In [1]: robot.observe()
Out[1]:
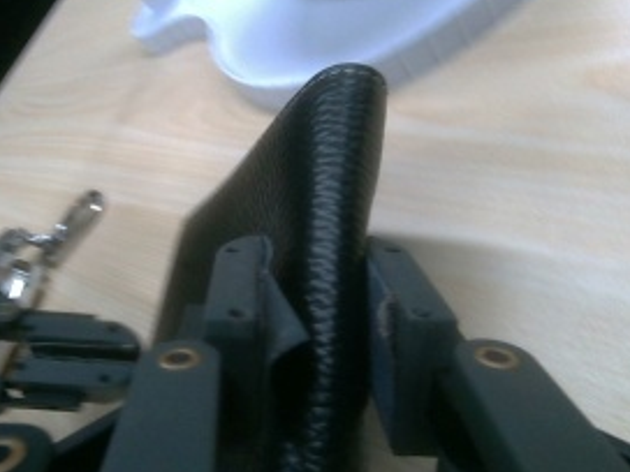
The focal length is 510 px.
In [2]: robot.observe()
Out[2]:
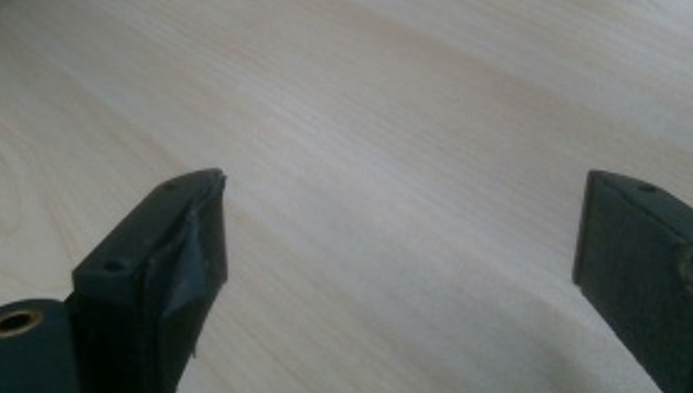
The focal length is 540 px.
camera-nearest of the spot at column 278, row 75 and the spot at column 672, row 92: the spot at column 672, row 92
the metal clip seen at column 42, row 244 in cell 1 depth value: 25 cm
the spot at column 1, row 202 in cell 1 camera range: 33 cm
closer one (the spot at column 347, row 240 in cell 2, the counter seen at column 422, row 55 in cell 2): the spot at column 347, row 240 in cell 2
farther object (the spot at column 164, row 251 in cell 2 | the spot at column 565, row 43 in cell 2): the spot at column 565, row 43 in cell 2
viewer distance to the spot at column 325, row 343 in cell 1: 9 cm
